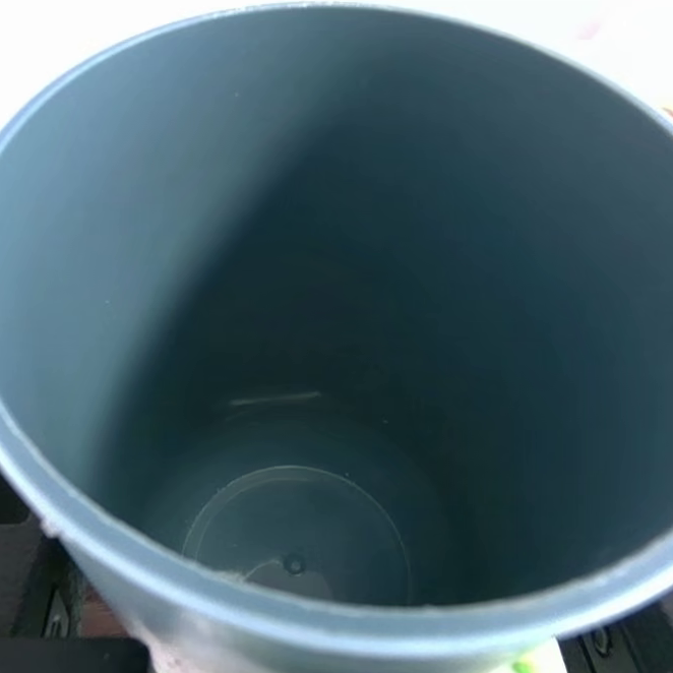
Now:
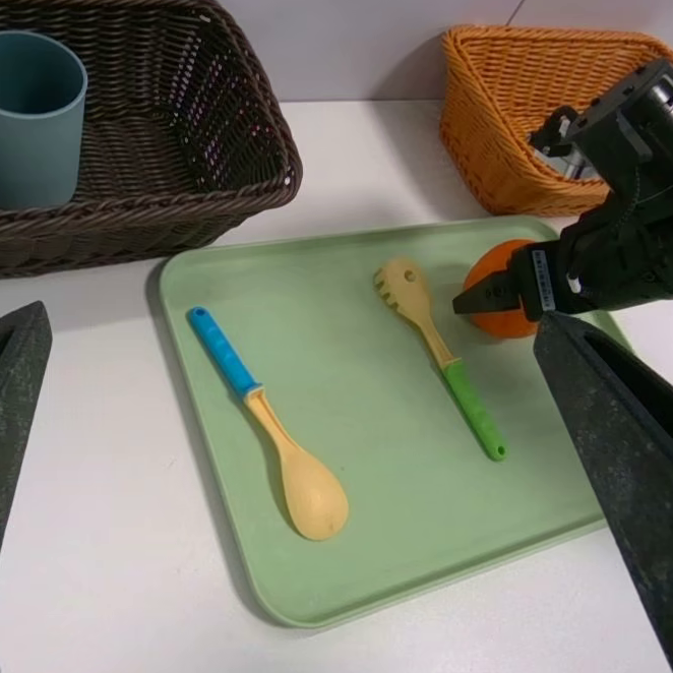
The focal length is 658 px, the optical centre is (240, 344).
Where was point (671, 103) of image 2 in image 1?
out of view
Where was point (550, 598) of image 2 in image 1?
out of view
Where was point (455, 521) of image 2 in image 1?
out of view
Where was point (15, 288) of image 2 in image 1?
out of view
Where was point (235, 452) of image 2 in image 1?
out of view
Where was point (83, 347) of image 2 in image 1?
out of view
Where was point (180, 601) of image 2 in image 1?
out of view
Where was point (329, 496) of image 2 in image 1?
out of view
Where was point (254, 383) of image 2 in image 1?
out of view
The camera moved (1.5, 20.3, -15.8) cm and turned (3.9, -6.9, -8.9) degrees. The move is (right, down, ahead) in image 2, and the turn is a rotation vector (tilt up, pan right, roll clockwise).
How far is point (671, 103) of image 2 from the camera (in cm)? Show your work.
Match in image 1: out of view, so can't triangulate
Depth by eye ≈ 33.2 cm
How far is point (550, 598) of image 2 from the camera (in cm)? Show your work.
Match in image 1: out of view, so can't triangulate
Depth by eye ≈ 42.8 cm
